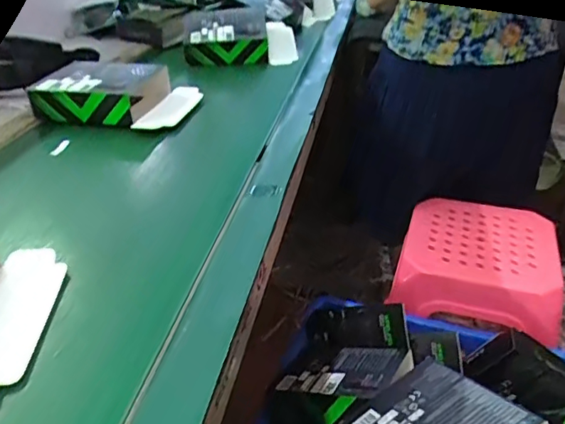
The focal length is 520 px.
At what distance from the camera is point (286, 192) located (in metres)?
0.677

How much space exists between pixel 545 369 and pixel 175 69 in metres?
0.973

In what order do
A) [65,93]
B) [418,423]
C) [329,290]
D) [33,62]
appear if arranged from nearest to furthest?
[418,423]
[65,93]
[33,62]
[329,290]

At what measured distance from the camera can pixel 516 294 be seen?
952mm

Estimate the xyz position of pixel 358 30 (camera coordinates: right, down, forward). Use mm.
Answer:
(211, -501, 1446)

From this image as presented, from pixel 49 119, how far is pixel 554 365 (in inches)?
36.65

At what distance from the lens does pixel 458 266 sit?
102.1cm

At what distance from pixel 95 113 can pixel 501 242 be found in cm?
81.6

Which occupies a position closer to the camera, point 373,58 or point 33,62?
point 33,62

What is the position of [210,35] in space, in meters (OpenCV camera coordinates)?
(-0.159, -0.393, 1.166)

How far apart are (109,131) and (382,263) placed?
105.9 cm

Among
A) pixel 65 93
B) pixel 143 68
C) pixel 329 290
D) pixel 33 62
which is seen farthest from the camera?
pixel 329 290

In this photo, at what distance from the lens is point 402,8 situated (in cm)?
107.9

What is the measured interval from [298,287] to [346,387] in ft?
3.287

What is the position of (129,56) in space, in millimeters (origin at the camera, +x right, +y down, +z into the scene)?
(-364, -369, 1245)

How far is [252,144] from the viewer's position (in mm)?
819

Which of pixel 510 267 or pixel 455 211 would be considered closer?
pixel 510 267

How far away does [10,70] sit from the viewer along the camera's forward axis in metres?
1.008

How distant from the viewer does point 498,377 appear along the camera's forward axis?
0.870m

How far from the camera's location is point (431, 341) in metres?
0.853

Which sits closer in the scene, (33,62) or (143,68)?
(143,68)

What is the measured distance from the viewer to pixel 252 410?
2.466ft

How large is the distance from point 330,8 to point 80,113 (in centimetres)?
89.9
